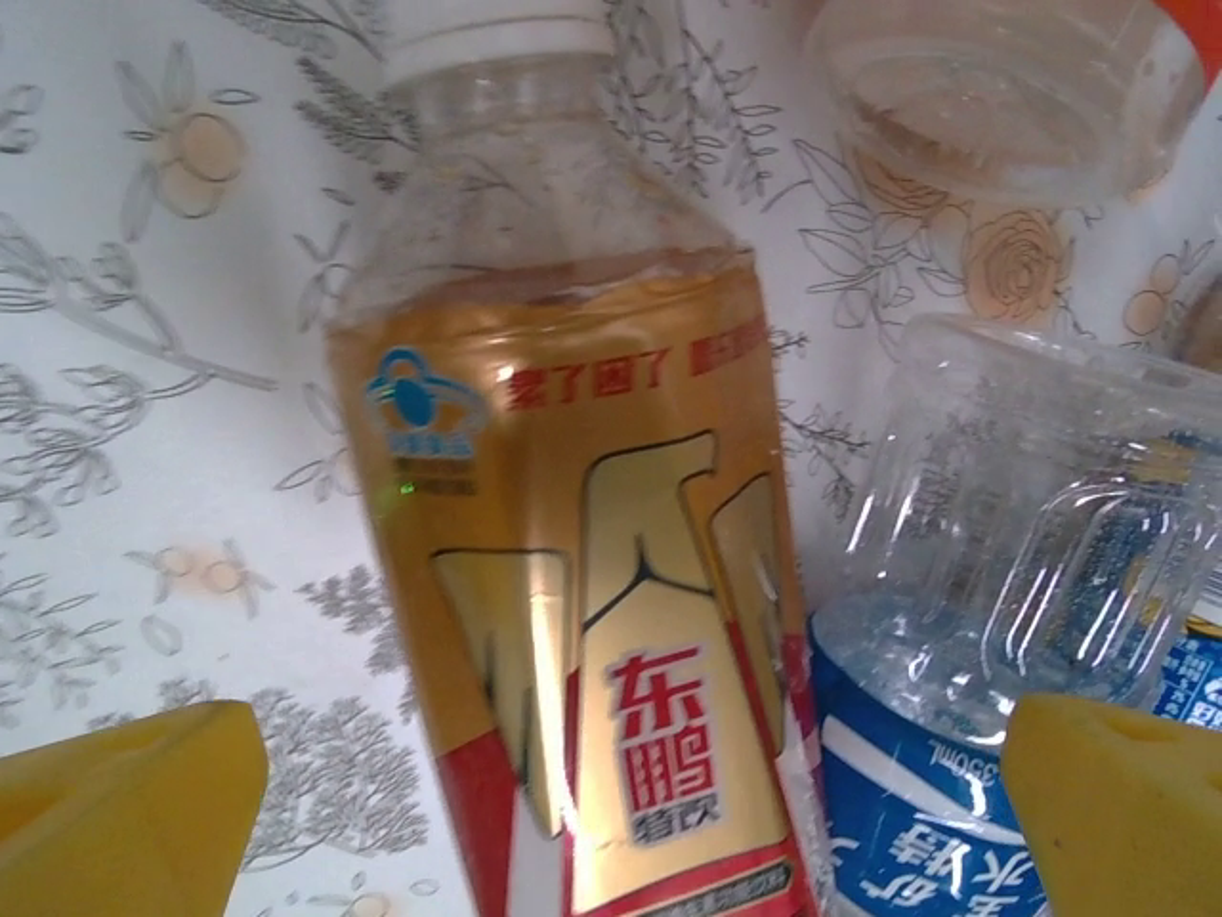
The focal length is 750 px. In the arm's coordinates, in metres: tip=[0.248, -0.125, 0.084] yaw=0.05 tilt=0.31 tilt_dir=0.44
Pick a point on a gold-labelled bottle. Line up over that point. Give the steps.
Gold-labelled bottle: at (575, 575)
Spot straight below the gripper: (618, 703)
Gap right in the image: about -0.005 m
Gap up in the image: about 0.019 m
Image right, in the arm's axes = (cos(yaw), sin(yaw)) = (cos(0.05), sin(0.05)) = (0.999, 0.050)
Image up, in the arm's axes = (-sin(yaw), cos(yaw)) = (-0.050, 0.999)
Move = gap right * image right + gap up * image up = -0.005 * (0.999, 0.050) + 0.019 * (-0.050, 0.999) = (-0.006, 0.019) m
New position = tip + move = (0.248, -0.125) + (-0.006, 0.019) = (0.242, -0.106) m
Distance to move = sqrt((-0.006)^2 + 0.019^2) = 0.01992 m
Lined up before the move (within 0.02 m)? 0.01992 < 0.02, so yes
